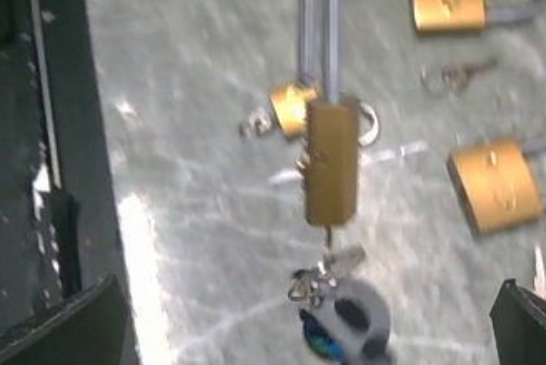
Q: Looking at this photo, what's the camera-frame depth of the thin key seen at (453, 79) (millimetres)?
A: 464
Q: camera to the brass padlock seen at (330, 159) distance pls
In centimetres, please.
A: 13.7
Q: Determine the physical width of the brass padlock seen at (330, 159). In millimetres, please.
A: 13
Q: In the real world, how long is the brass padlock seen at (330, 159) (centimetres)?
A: 2.6
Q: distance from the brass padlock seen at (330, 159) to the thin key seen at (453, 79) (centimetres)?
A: 35.0
